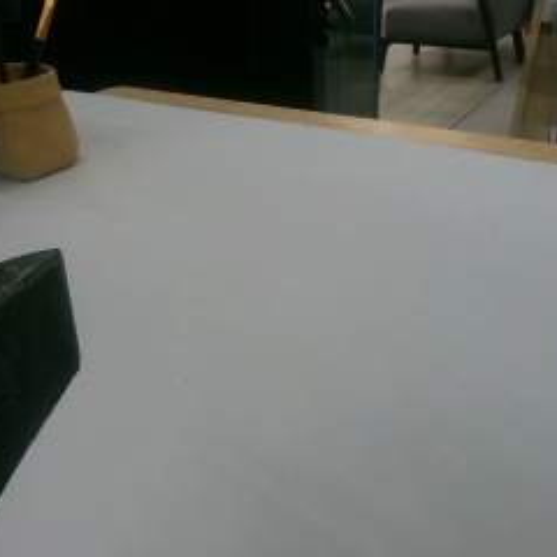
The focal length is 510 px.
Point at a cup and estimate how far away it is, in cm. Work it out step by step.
Location: (24, 133)
Opposite edges: (8, 82), (39, 177)
Size in pixels = sqrt((39 - 8)^2 + (177 - 82)^2) = 100 px
Actual size: about 7.4 cm
Distance from the camera = focal length * actual size / size in pixels = 510 * 7.4 / 100 = 37.7 cm
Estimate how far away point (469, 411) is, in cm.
19.6
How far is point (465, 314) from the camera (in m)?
0.244
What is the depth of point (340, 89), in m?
1.802
